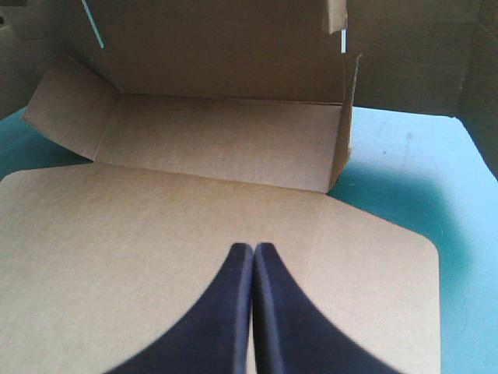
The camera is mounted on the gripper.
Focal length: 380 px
Is the lid at pixel (117, 233) inside 41 centimetres of the manipulator's finger tips?
1) Yes
2) No
1
